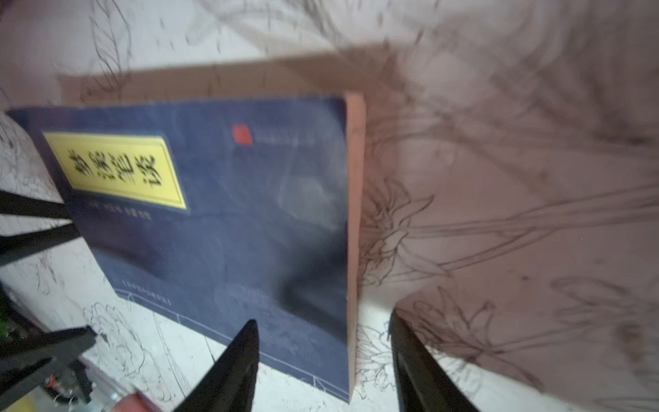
Hit the book sideways toward the farthest side edge of the frame. Which way is that, left or right? -> right
Which side of the image, right or left, is nearer to the book? -> left
